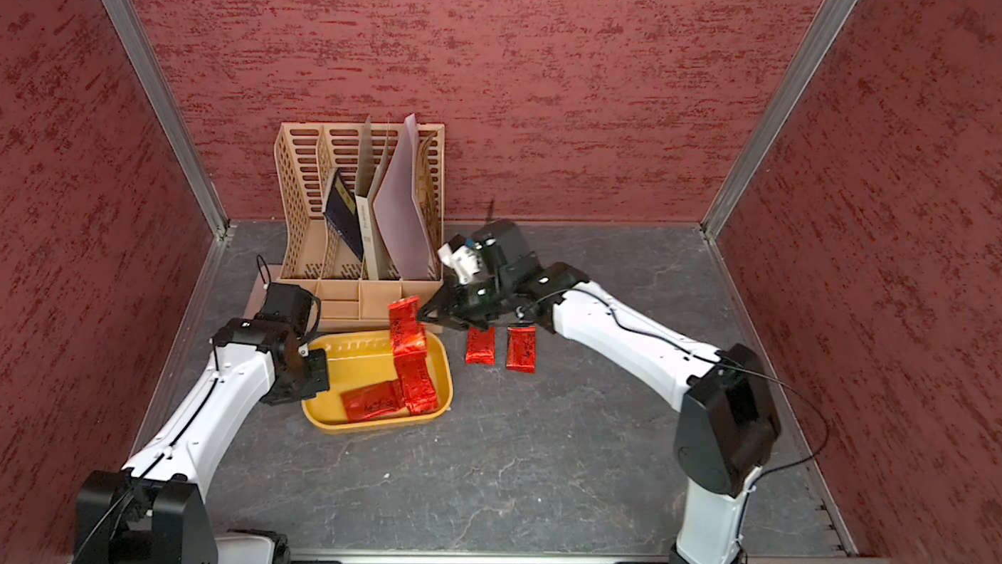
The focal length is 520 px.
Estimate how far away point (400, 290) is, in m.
1.001
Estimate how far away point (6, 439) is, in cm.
66.4
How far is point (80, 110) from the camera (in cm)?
79.6
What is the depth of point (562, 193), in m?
1.200
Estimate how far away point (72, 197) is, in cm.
77.8
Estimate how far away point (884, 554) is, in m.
0.790
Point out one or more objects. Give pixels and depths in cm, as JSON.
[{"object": "dark blue book", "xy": [341, 209], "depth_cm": 101.6}, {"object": "purple folder", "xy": [398, 209], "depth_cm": 96.7}]
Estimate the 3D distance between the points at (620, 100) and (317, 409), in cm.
81.5
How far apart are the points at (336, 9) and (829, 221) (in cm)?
92.9
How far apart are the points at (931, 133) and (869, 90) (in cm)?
14.1
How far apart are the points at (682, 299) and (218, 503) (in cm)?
97.3
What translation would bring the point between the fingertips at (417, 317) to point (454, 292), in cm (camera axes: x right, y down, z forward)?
5.8, -4.4, -7.6
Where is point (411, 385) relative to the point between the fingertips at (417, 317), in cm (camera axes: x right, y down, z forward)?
-1.3, 12.3, 6.7
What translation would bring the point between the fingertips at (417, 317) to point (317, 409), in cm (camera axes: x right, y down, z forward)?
-17.0, 15.7, 3.6
